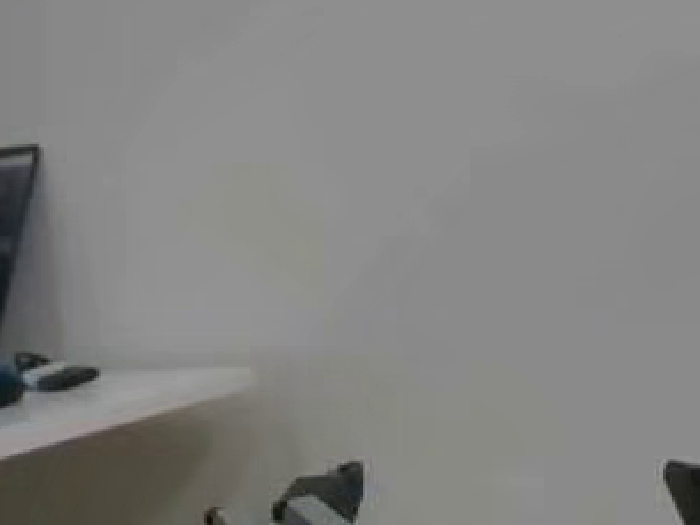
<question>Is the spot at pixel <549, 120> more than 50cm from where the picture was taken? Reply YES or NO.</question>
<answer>YES.</answer>
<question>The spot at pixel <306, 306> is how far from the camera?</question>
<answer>Roughly 71.8cm from the viewpoint.</answer>
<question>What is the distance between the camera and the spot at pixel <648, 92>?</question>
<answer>61.5cm.</answer>
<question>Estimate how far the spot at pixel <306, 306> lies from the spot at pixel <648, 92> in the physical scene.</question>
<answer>I'd say 36.0cm.</answer>
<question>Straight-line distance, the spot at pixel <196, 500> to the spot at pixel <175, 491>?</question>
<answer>Just about 2.3cm.</answer>
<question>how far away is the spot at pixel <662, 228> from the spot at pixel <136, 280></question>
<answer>The distance is about 50.0cm.</answer>
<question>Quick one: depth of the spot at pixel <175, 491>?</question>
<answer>It's about 76.3cm away.</answer>
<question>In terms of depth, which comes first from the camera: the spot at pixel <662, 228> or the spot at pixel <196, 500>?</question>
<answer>The closer one is the spot at pixel <662, 228>.</answer>
